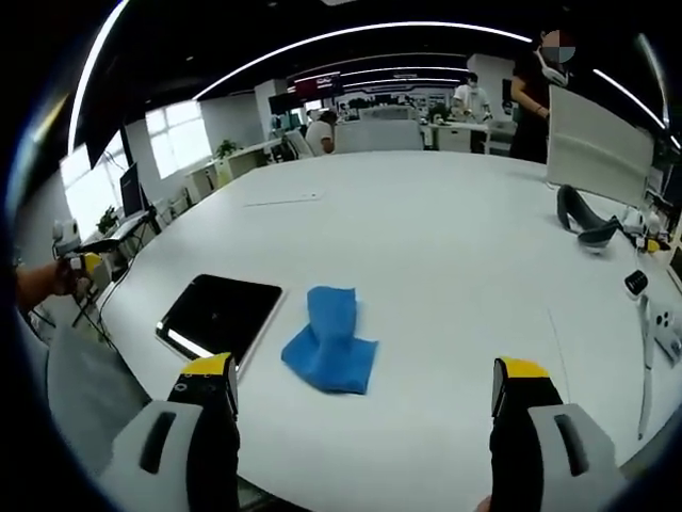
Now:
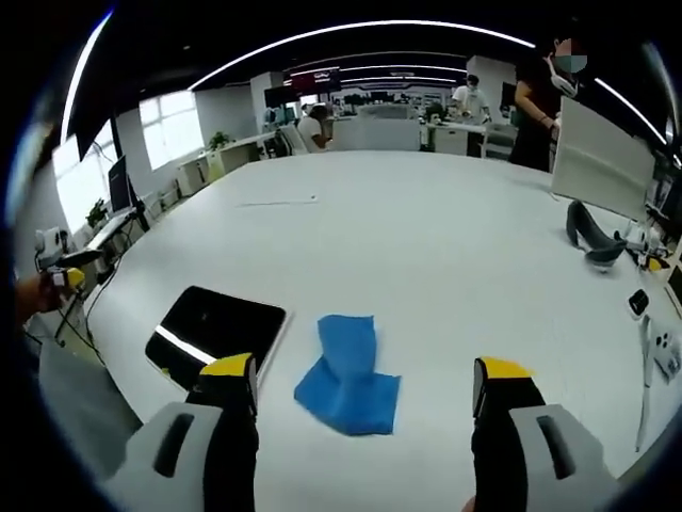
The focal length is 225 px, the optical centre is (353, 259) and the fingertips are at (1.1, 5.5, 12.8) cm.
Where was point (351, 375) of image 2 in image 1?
[330, 337]
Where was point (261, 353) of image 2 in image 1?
[256, 326]
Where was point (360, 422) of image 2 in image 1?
[335, 380]
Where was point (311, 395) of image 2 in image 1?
[296, 356]
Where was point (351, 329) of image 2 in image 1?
[335, 298]
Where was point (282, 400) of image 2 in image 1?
[272, 361]
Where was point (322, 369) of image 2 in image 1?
[307, 335]
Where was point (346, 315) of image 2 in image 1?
[333, 286]
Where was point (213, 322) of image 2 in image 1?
[218, 303]
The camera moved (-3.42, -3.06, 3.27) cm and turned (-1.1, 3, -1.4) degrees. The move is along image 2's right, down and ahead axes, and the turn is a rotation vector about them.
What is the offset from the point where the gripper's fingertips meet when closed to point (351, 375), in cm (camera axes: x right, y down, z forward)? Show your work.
Same point in image 1: (330, 337)
Lens distortion: too large to triangulate
Depth by eye ≈ 18.4 cm
Right of the camera ≈ -0.1 cm
Down from the camera ≈ 10.4 cm
Offset = (right, down, depth) - fingertips = (-0.1, 10.4, 18.4) - (1.1, 5.5, 12.8) = (-1.2, 4.9, 5.6) cm
Would closing now pinch that exact spot? no
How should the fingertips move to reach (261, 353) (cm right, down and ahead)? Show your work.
Same point in image 1: (256, 326)
Lens distortion: too large to triangulate
Depth by eye ≈ 21.8 cm
Right of the camera ≈ -10.1 cm
Down from the camera ≈ 10.3 cm
Offset = (right, down, depth) - fingertips = (-10.1, 10.3, 21.8) - (1.1, 5.5, 12.8) = (-11.2, 4.8, 9.0) cm
Would closing now pinch that exact spot? no
